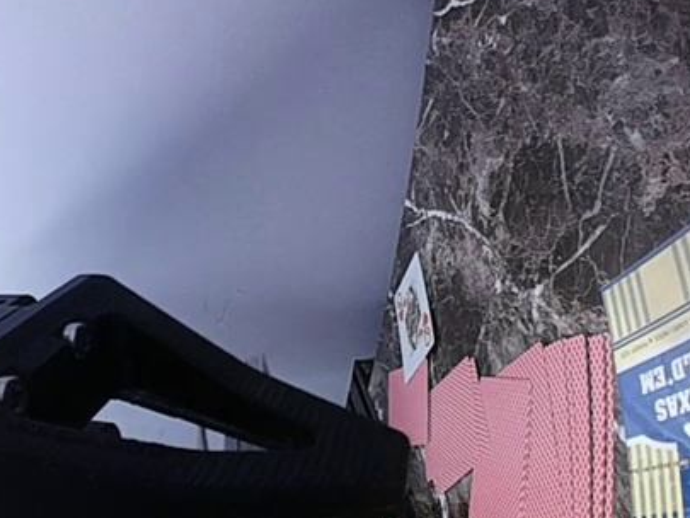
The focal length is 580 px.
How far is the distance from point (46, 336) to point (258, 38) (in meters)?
0.43

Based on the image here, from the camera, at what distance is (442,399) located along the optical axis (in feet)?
1.29

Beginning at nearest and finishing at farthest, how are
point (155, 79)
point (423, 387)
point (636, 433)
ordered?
point (636, 433) → point (423, 387) → point (155, 79)

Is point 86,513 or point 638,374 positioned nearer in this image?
point 86,513

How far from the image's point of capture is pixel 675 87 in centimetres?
19.7

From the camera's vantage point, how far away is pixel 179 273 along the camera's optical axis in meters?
0.55

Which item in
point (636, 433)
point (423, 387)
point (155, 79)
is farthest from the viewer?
point (155, 79)

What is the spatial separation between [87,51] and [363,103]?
24.6cm

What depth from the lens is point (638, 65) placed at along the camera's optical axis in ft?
0.71

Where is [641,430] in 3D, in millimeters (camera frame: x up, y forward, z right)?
(-56, 179, 104)

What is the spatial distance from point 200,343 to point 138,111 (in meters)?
0.43

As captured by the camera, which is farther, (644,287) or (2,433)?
(644,287)

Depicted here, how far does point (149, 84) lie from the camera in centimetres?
47.2

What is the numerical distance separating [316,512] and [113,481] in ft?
0.10

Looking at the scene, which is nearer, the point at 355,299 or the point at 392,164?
the point at 392,164

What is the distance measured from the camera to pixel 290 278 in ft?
1.88

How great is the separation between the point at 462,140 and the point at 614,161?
0.16 metres

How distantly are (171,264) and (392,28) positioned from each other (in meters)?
0.30

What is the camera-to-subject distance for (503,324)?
32.3 cm

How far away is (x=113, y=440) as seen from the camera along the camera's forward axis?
0.07 m

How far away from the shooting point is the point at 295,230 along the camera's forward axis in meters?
0.55

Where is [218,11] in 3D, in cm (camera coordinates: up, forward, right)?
(21.1, 45.6, -10.0)

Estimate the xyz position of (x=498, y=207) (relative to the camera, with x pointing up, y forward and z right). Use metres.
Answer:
(0.031, 0.339, 0.091)
